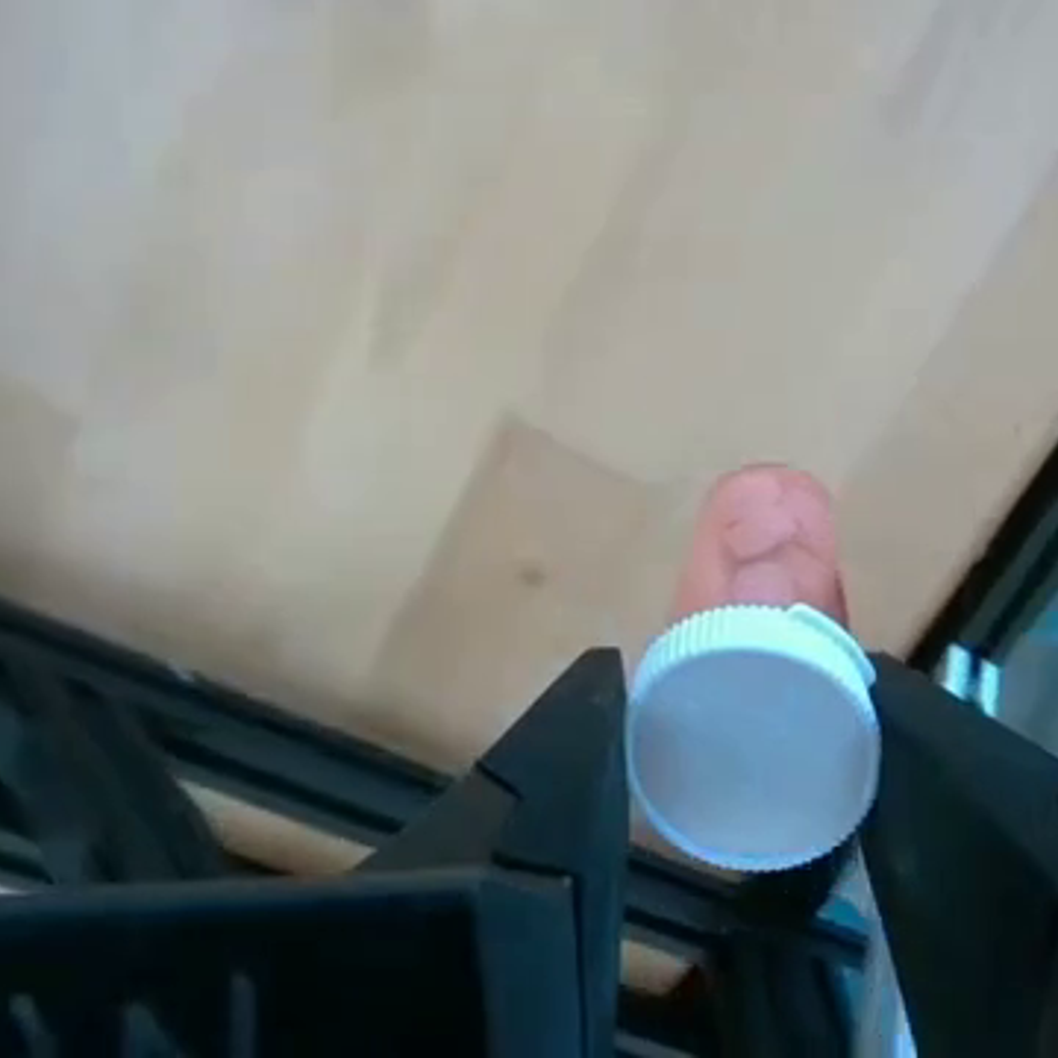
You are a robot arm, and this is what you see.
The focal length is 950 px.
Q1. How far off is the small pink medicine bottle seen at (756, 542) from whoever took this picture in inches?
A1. 5.4 inches.

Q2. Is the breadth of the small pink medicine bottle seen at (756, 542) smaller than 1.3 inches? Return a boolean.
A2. True

